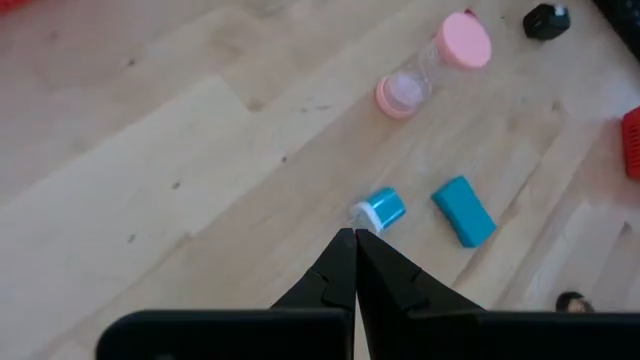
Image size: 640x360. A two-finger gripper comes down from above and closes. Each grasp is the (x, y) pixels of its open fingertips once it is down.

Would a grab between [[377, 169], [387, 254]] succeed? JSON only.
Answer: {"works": true}

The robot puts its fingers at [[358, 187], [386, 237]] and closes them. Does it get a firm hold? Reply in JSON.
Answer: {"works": true}

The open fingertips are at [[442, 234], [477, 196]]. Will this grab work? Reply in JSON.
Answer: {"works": true}

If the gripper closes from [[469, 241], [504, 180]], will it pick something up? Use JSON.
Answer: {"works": false, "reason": "finger_hits_object"}

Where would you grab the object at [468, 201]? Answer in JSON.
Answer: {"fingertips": [[426, 217], [493, 215]]}

